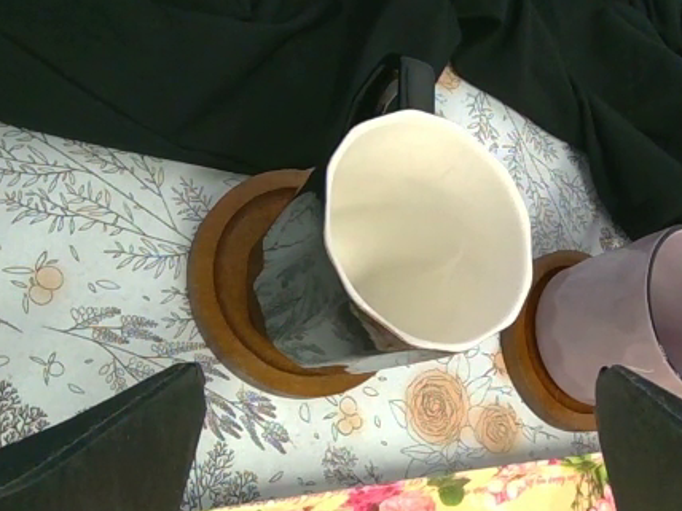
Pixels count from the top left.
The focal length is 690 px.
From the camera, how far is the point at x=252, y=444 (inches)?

It's roughly 12.0 inches from the lens.

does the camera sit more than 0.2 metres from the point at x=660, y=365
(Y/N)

Y.

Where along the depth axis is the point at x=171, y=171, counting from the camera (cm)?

I'd estimate 32.0 centimetres.

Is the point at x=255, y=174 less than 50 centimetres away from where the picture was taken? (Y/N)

Y.

